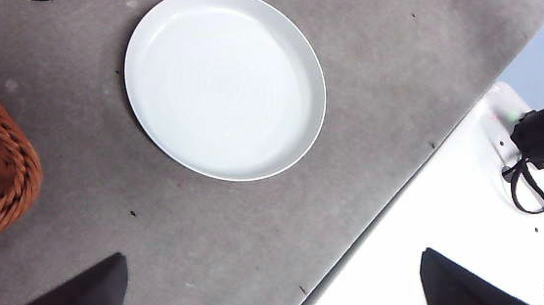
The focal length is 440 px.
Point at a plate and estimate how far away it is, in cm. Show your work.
Position in the image: (225, 81)
Opposite edges: (151, 10), (299, 158)
Size in the image = sqrt((299 - 151)**2 + (158 - 10)**2) = 209 px
Actual size ~ 18.8 cm
Depth = focal length * actual size / size in the image = 440 * 18.8 / 209 = 39.6 cm
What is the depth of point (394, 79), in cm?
49.7
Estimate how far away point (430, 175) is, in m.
0.477
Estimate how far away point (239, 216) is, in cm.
38.9
